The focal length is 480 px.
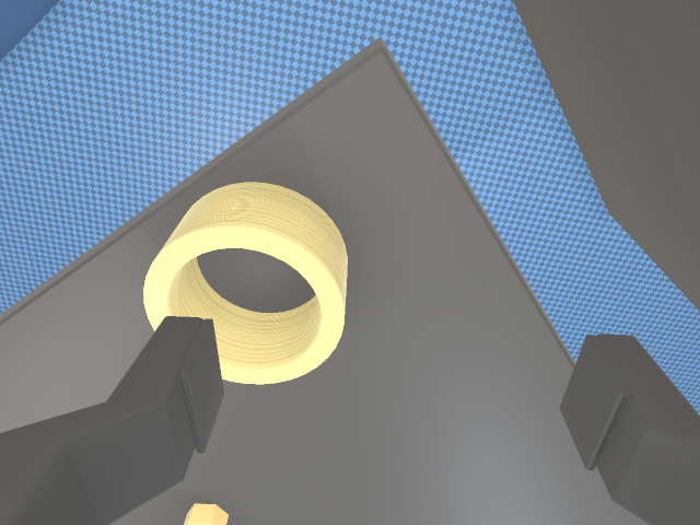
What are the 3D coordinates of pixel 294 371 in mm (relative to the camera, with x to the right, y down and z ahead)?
(-30, 58, 259)

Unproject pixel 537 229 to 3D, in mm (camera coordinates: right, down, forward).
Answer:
(412, -73, 1060)

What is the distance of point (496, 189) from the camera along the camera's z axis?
1.01 meters

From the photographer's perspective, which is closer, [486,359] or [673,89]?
[486,359]

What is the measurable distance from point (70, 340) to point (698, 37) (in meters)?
0.48

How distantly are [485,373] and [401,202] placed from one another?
13.9 centimetres

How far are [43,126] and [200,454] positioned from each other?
2.881 feet

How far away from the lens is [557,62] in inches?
30.11

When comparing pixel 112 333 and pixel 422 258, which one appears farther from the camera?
pixel 112 333

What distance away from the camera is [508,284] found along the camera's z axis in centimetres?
28.3

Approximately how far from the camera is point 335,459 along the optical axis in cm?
37.7

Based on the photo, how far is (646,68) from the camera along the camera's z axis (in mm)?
456

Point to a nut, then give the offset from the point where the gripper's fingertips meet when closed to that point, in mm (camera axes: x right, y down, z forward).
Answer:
(206,515), offset (-131, 189, 294)

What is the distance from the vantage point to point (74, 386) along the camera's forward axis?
340 mm

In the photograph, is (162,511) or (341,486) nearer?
(341,486)

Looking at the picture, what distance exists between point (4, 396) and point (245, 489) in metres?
0.19

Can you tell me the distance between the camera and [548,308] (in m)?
1.18

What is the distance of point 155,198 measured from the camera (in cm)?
104.6
